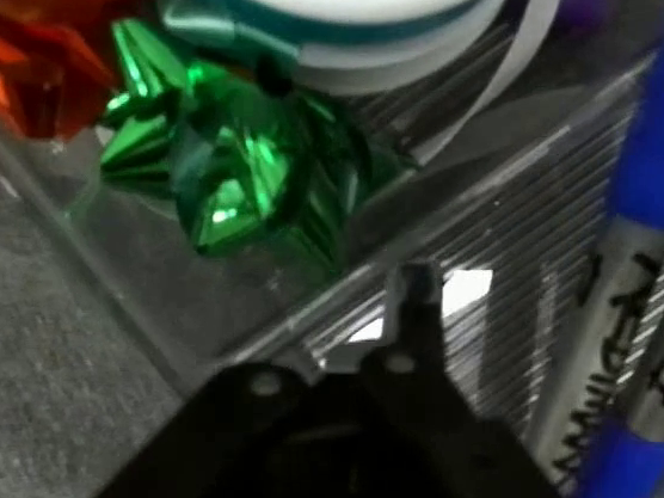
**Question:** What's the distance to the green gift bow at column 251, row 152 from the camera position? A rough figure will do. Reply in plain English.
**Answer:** The depth of the green gift bow at column 251, row 152 is 0.16 metres.

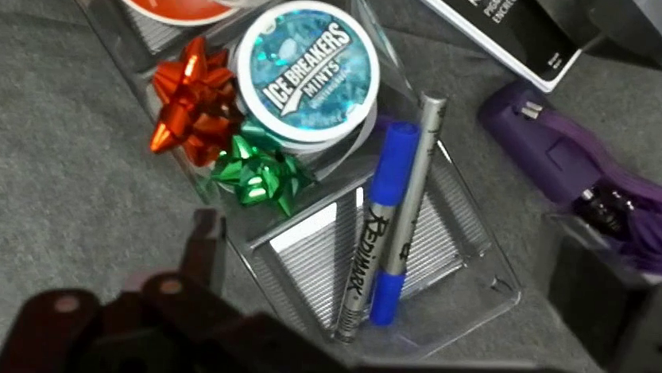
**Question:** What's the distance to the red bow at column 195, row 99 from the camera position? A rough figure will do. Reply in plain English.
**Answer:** The depth of the red bow at column 195, row 99 is 0.29 metres.

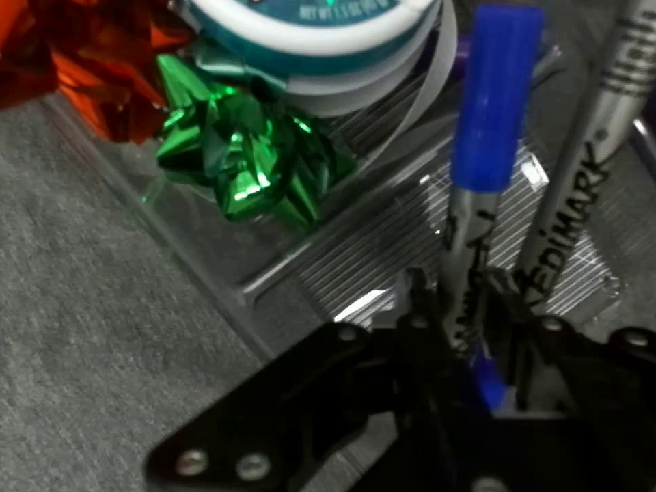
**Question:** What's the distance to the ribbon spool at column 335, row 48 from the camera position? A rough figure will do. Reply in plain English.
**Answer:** The depth of the ribbon spool at column 335, row 48 is 0.13 metres.

